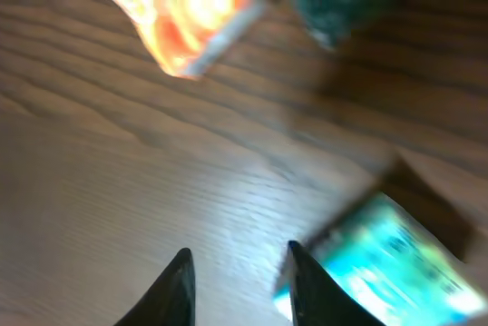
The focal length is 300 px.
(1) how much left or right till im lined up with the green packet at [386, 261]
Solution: Probably 63 millimeters right.
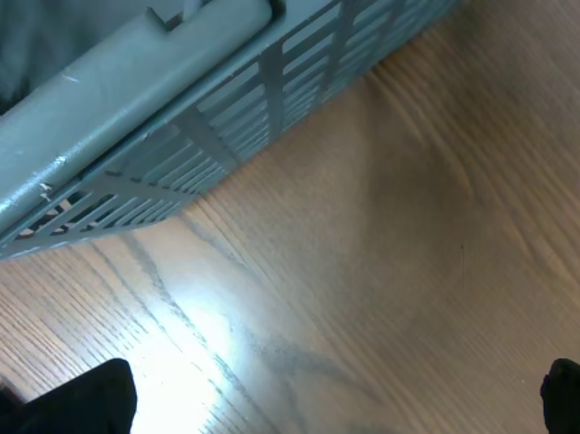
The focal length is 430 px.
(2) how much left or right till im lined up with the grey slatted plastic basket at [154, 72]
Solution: Probably 34 millimeters left.
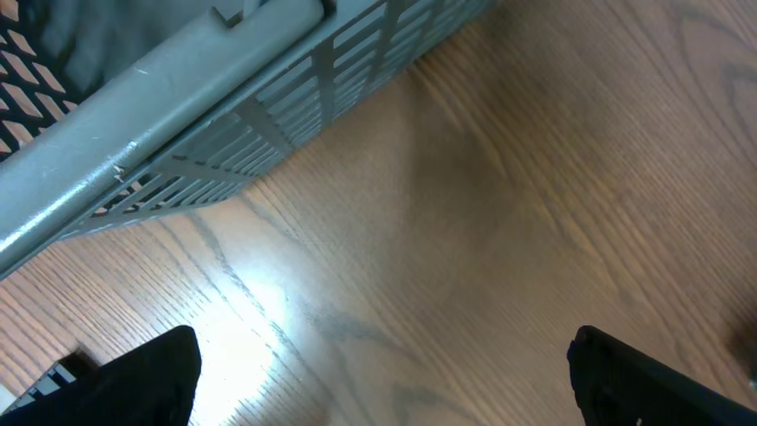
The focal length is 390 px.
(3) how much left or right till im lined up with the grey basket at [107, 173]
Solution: Probably 76 millimeters left.
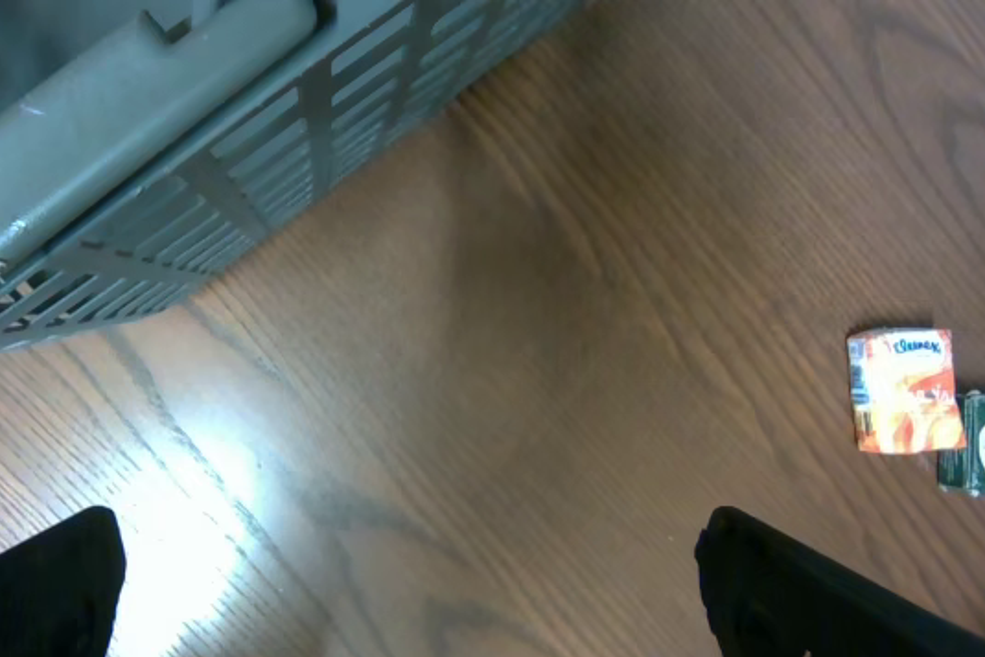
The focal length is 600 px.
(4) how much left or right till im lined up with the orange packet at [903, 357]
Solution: Probably 298 millimeters right.
